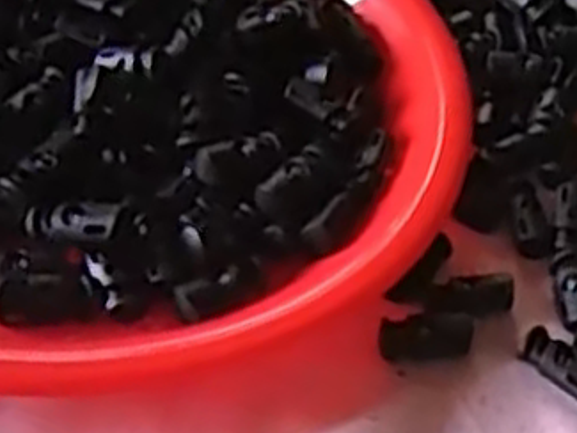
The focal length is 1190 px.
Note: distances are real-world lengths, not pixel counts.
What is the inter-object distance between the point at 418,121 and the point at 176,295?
0.109 metres

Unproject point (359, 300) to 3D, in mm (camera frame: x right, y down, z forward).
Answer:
(21, 25, 353)

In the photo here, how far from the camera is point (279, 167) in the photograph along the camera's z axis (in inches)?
14.65

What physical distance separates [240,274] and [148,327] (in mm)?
31

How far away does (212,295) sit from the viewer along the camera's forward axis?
1.143ft

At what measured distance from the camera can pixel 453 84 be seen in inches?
16.33

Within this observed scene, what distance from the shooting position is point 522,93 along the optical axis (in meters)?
0.413

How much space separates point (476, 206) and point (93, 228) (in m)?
0.127

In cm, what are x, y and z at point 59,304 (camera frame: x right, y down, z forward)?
(-6.4, 2.4, 34.2)

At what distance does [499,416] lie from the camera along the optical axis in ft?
1.117

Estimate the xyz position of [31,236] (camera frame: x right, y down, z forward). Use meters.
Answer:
(-0.073, 0.006, 0.349)

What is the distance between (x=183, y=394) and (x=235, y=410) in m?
0.015

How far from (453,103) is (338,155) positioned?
0.161 ft

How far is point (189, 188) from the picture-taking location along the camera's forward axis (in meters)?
0.370

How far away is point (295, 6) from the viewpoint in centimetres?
42.4

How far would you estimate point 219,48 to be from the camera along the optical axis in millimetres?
397

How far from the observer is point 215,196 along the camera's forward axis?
1.214ft
